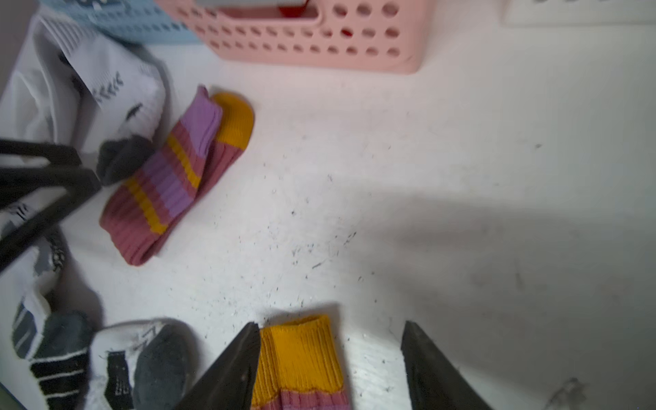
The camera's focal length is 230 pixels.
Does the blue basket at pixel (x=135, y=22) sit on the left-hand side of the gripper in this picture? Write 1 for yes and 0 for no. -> 1
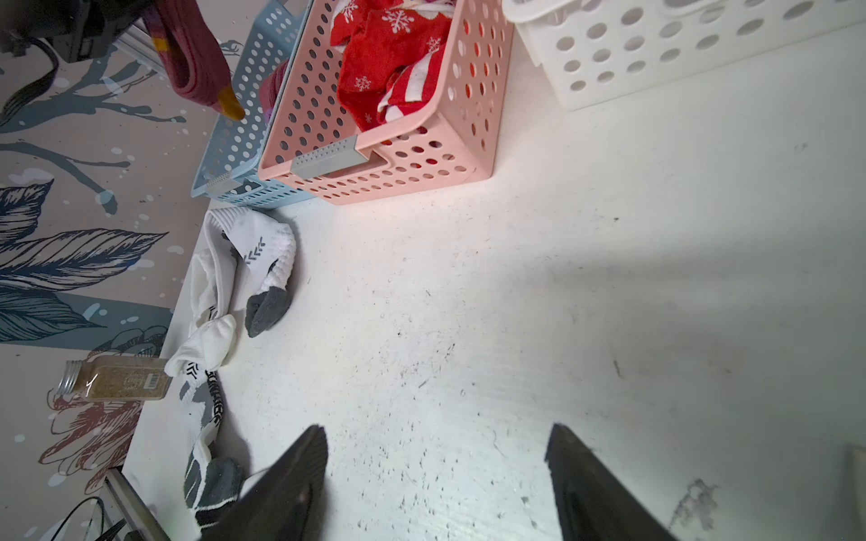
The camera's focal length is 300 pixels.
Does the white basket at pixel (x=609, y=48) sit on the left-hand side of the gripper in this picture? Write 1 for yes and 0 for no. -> 0
